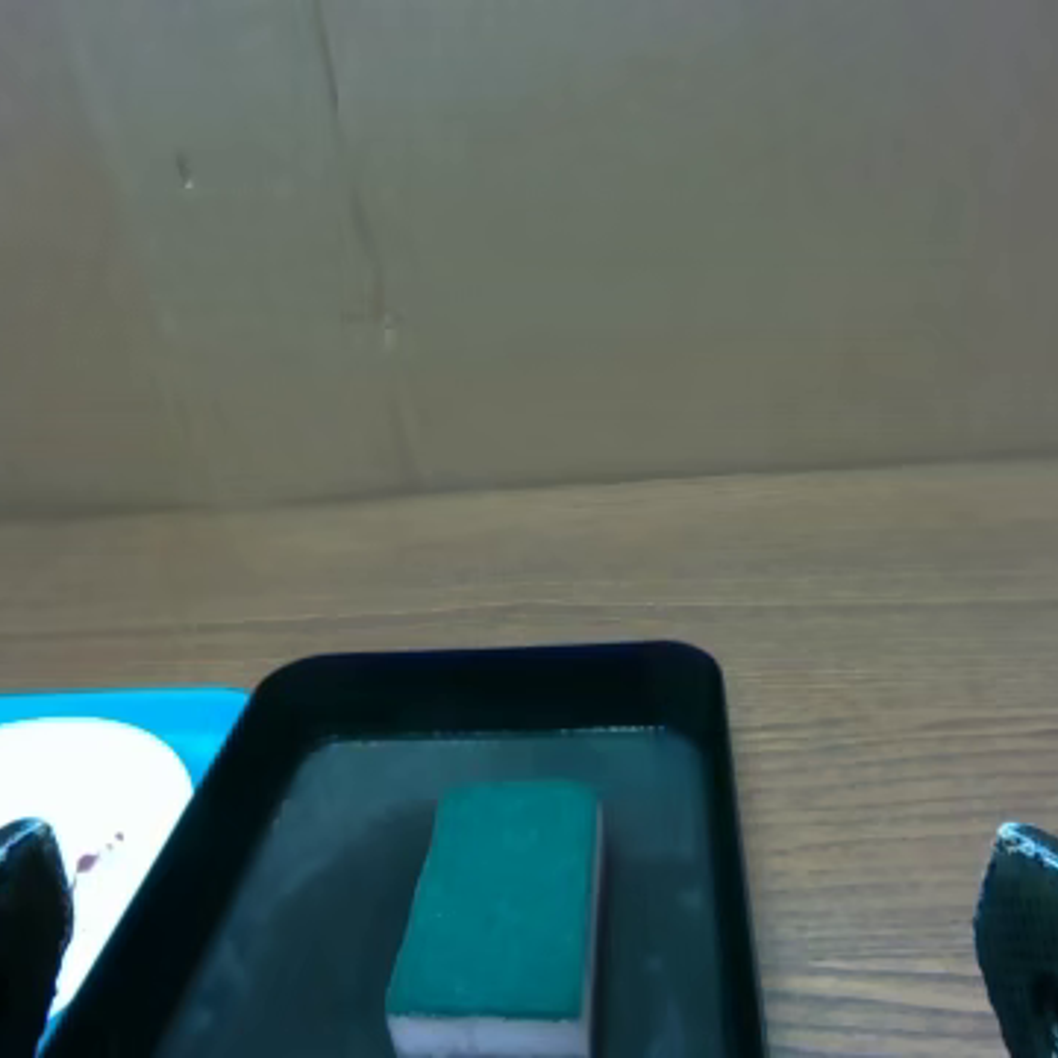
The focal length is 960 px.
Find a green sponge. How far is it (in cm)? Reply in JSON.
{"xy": [489, 985], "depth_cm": 26.1}
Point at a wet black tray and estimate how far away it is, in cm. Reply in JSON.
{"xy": [242, 971], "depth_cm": 31.2}
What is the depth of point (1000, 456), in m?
0.592
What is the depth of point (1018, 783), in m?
0.347
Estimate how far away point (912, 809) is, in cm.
34.3
